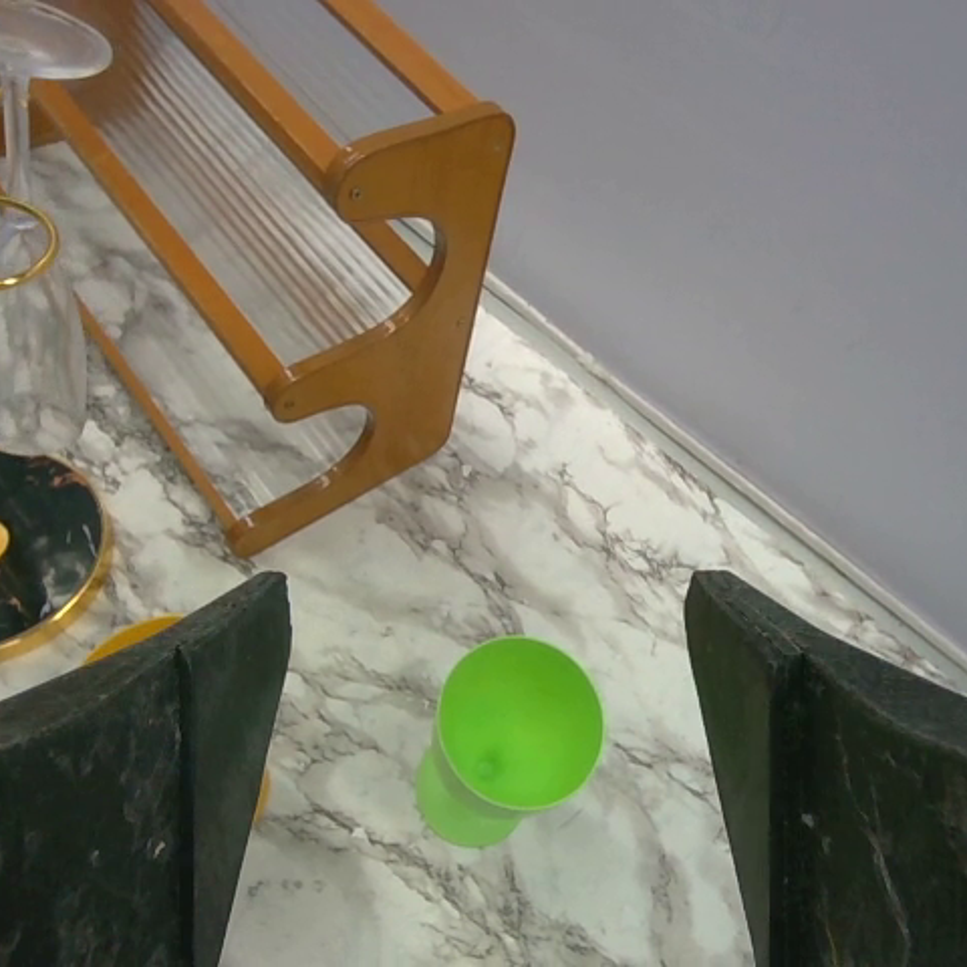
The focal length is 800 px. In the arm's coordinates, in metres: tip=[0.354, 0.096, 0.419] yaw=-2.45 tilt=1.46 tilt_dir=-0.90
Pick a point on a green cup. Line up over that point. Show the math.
Green cup: at (514, 750)
Spot straight below the gripper: (370, 876)
Offset right in the image: about 0.075 m
Offset up in the image: about 0.060 m
Image right, in the arm's axes = (cos(yaw), sin(yaw)) = (cos(-2.45), sin(-2.45)) = (-0.770, -0.638)
Image up, in the arm's axes = (-sin(yaw), cos(yaw)) = (0.638, -0.770)
Move = offset right * image right + offset up * image up = 0.075 * (-0.770, -0.638) + 0.060 * (0.638, -0.770) = (-0.019, -0.094) m
Goal = tip + move = (0.354, 0.096) + (-0.019, -0.094) = (0.335, 0.002) m
Length of the move = sqrt((-0.019)^2 + (-0.094)^2) = 0.096 m
Lined up to begin with (within 0.02 m)? 0.096 >= 0.02, so no
